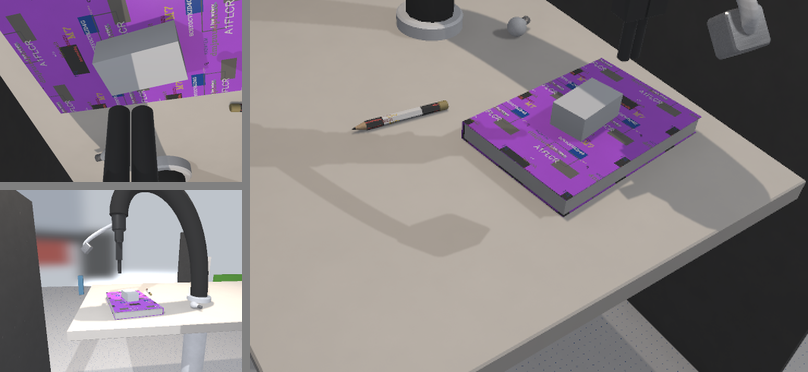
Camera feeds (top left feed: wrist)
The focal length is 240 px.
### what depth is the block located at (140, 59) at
~7.7 in

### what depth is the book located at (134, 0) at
~7.4 in

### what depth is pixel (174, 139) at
~15.1 in

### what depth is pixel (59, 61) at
~9.5 in

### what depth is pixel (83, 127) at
~14.6 in

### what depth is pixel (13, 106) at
~36.4 in

